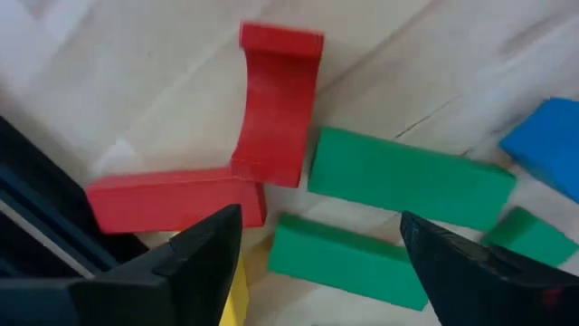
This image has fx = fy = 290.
If a fog effect that thickens with distance were added to this image, which of the red block seen at (282, 49) or the green block seen at (320, 254) would stay more clearly visible?
[A] the red block [B] the green block
A
After turning the printed photo 360 degrees, which side of the yellow block seen at (238, 298) is the blue block seen at (541, 143) on, left or right?
[A] left [B] right
B
In image pixels, stepping by dx = x of the blue block seen at (541, 143) minus x of the yellow block seen at (238, 298) moves you which way, left or right?
[A] right [B] left
A
Trimming the picture strip by strip from its top, does the green block seen at (320, 254) survive longer than the blue block seen at (541, 143)?
[A] yes [B] no
A
